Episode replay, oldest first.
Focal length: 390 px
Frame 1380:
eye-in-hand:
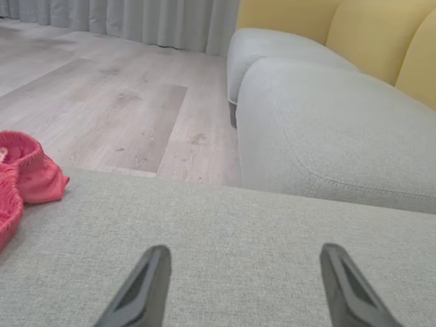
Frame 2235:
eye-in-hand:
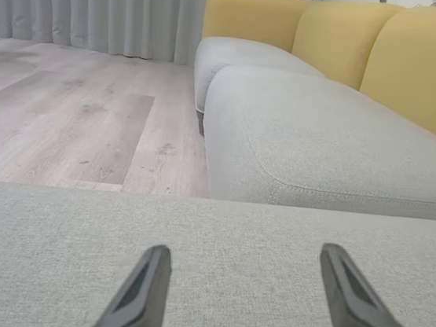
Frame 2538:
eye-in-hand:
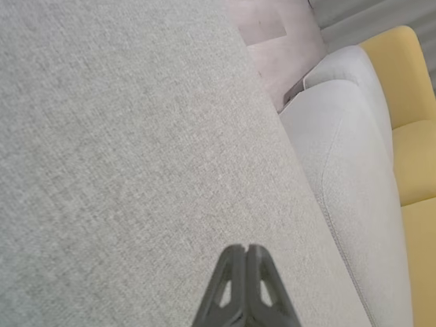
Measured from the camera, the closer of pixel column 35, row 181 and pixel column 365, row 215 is pixel column 35, row 181.
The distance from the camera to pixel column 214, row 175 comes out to 0.7 ft.
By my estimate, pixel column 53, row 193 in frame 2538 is 0.4 ft from the camera.
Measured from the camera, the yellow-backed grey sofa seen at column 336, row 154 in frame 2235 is 2.1 ft away.
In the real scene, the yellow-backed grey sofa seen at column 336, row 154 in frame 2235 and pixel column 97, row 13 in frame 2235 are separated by 10.7 ft, point to point.
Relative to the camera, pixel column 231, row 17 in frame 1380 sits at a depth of 11.6 ft.
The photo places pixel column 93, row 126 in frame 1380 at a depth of 5.1 ft.
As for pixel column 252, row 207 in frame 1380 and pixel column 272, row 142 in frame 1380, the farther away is pixel column 272, row 142 in frame 1380.
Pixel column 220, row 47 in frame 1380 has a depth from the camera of 11.8 ft.
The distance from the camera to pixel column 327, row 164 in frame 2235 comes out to 2.0 ft.
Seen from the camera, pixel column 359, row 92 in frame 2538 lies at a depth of 4.8 ft.
